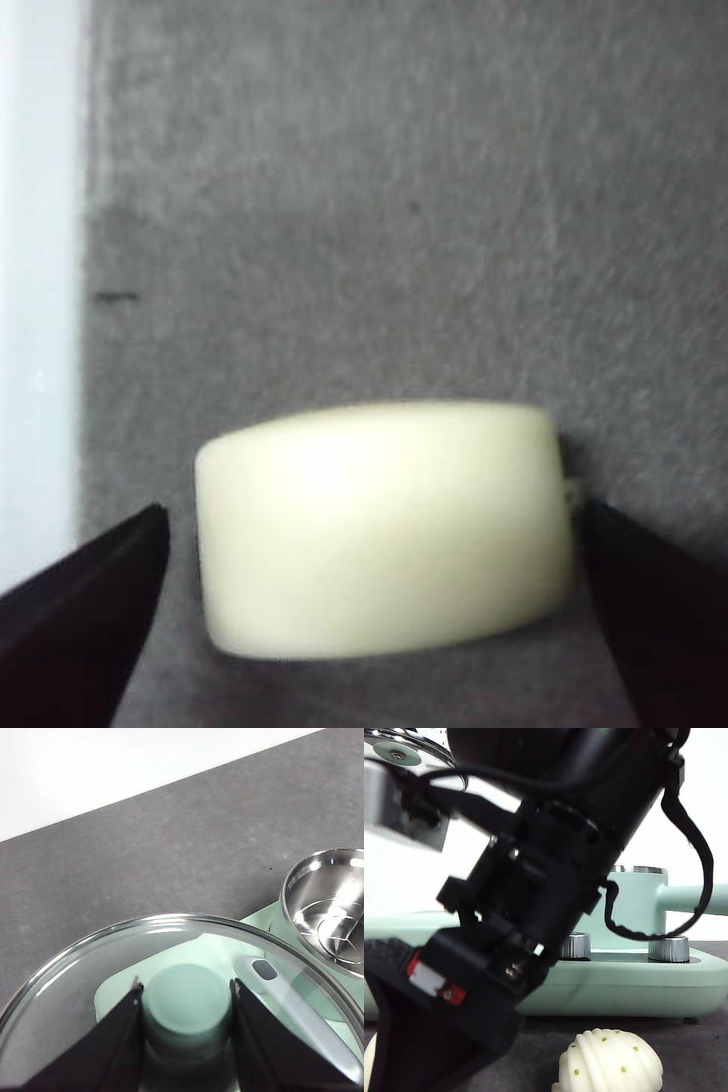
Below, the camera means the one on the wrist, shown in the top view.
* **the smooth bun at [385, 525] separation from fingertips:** 3.0 centimeters
